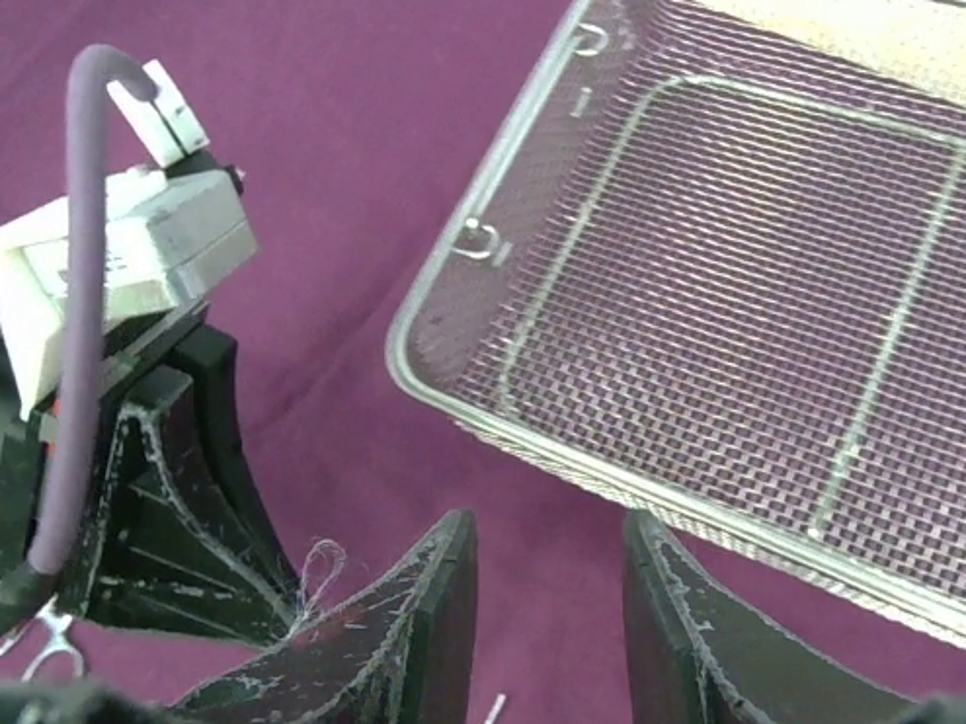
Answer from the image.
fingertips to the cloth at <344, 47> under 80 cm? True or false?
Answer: true
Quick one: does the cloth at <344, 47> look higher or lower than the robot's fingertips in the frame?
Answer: higher
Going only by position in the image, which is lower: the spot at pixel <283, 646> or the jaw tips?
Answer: the spot at pixel <283, 646>
